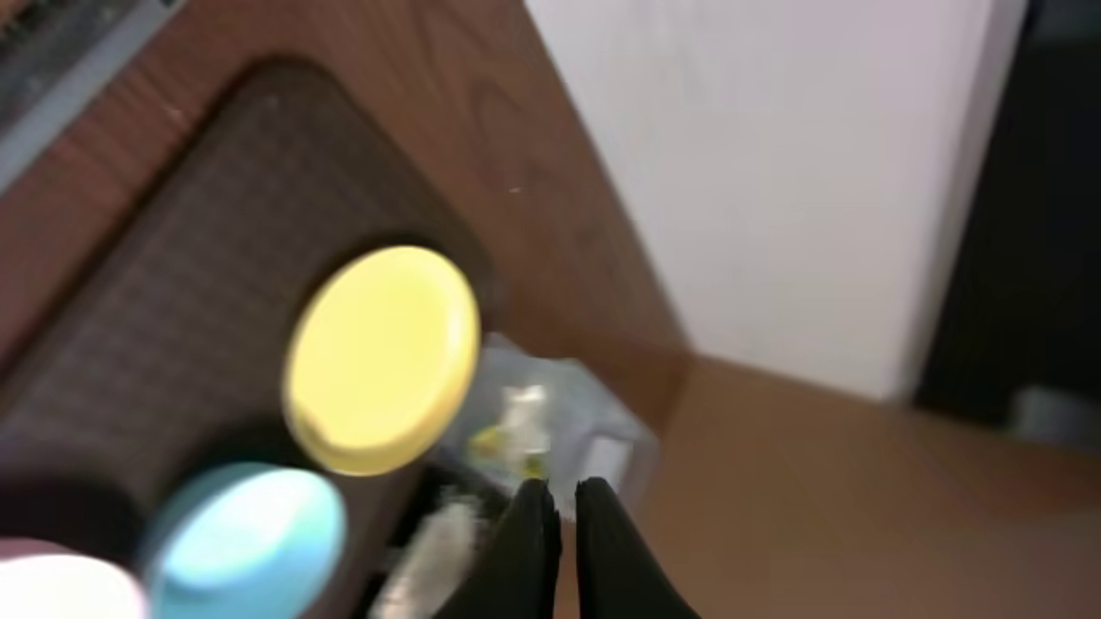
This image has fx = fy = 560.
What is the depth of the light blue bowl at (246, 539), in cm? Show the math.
Real size ≈ 12.5 cm
Edges: (148, 540), (343, 540)
Size in pixels = 343 - 148 = 195 px
Depth = focal length · real size / size in pixels = 560 · 12.5 / 195 = 35.9 cm
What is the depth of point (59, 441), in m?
0.288
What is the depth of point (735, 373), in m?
1.094
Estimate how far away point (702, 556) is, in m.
0.957
